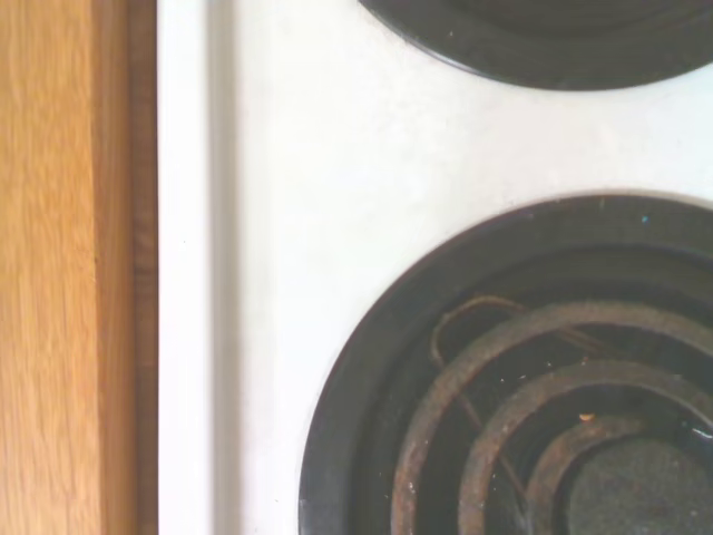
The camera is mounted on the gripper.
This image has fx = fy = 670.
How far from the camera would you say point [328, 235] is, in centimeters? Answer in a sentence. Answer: The range from the camera to point [328, 235] is 21.7 cm.
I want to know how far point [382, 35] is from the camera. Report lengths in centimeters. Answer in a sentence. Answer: From the viewpoint of this photo, point [382, 35] is 22.0 cm away.
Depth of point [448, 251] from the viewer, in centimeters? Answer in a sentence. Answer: Relative to the camera, point [448, 251] sits at a depth of 21.5 cm.
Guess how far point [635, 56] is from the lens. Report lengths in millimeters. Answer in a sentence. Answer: Measured from the camera, point [635, 56] is 217 mm away.
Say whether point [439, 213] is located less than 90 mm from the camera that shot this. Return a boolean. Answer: false
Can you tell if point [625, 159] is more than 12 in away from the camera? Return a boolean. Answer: false
